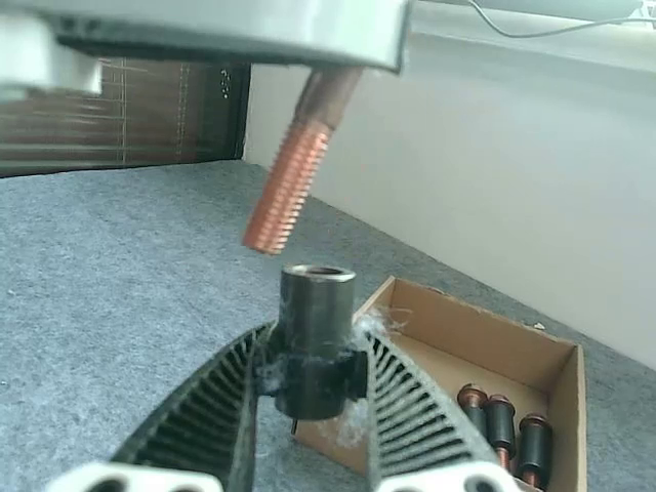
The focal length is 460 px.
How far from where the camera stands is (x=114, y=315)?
1.175 ft

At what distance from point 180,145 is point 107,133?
0.118m

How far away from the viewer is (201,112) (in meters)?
0.773

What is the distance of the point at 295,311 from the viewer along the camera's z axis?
0.105 m

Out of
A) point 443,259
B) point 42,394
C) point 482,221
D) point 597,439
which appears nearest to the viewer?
point 42,394

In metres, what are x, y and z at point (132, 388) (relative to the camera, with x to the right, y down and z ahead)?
(-0.131, 0.090, 0.294)

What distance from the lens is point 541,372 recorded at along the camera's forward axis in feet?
1.133

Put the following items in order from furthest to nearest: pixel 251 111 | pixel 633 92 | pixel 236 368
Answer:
pixel 251 111 > pixel 633 92 > pixel 236 368

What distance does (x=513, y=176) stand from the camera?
1.563 feet

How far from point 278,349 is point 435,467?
0.046 m

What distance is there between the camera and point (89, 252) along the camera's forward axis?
1.426 ft

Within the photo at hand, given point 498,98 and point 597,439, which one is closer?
point 597,439

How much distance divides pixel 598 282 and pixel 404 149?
255 millimetres

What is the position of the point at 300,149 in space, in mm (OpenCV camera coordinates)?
(-9, -22, 102)

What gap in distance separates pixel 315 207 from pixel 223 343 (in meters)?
0.330

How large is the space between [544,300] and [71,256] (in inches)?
18.15

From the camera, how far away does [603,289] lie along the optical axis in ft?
1.438

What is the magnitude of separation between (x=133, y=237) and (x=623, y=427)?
1.527 ft

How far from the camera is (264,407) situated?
0.299m

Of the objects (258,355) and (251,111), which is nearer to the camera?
(258,355)

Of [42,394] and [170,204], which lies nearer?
[42,394]

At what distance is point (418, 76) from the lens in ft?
1.731

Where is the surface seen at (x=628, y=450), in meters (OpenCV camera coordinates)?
(0.200, 0.141, 0.320)
